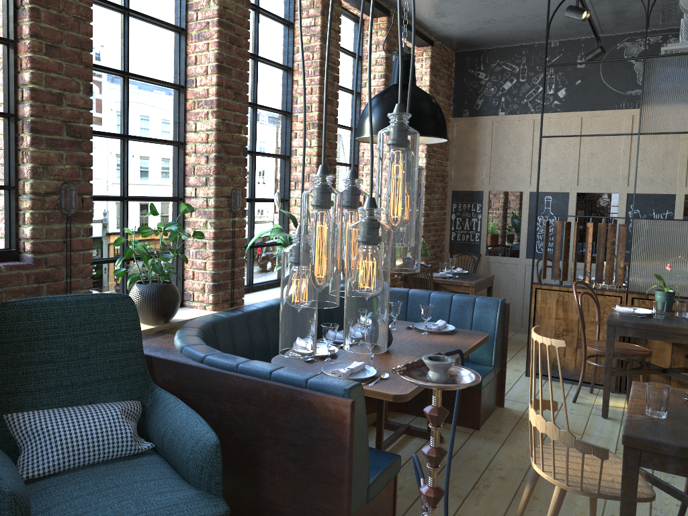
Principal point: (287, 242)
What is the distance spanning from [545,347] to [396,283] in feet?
5.08

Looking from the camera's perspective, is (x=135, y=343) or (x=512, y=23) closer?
(x=135, y=343)

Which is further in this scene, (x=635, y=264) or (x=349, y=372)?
(x=635, y=264)

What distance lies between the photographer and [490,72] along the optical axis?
6950 mm

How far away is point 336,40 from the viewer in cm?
469

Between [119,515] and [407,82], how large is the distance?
2535 mm

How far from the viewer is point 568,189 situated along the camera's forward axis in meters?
6.55

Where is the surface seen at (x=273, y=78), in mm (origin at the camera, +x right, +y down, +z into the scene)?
(-109, -1246, 4485)

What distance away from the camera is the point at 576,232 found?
194 inches

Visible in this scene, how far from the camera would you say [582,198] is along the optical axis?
6.48m

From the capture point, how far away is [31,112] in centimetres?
251

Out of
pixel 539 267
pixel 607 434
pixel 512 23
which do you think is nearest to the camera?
pixel 607 434

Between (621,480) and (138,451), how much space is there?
191 cm

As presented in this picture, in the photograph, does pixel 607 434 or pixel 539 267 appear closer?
pixel 607 434

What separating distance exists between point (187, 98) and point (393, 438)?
2.44 metres

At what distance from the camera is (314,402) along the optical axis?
2255 mm

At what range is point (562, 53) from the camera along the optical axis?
652 cm

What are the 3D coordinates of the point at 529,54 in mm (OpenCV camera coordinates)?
(2731, -2132, 6714)

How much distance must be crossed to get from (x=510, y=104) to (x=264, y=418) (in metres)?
5.69

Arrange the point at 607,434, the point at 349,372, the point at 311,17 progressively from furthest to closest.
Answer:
the point at 311,17 > the point at 607,434 > the point at 349,372

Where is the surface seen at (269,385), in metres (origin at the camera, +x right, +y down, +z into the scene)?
(-0.07, 0.57, 2.36)

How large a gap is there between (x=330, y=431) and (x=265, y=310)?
1.61 m

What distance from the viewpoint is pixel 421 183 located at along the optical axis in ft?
3.97
